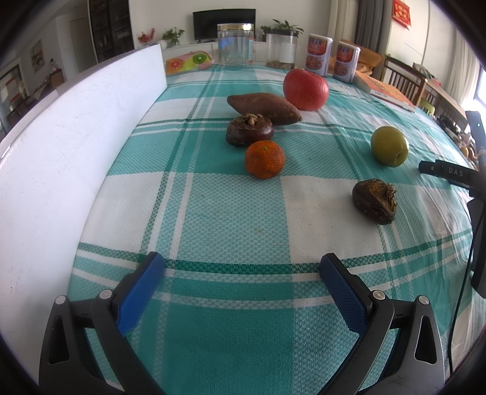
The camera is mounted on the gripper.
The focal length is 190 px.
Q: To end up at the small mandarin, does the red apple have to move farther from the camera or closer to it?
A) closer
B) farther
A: A
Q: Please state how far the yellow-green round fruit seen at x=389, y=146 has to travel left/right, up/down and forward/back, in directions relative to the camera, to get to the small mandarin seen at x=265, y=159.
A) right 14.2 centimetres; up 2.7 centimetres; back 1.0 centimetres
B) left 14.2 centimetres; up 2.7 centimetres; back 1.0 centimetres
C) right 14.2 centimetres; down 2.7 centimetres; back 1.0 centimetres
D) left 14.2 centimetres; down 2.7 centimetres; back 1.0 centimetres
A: D
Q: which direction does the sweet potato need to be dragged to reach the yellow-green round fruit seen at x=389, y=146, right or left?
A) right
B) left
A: A
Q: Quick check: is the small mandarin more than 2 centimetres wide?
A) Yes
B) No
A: A
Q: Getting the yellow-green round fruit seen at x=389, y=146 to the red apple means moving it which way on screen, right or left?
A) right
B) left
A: B
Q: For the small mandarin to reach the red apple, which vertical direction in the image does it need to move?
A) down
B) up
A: B
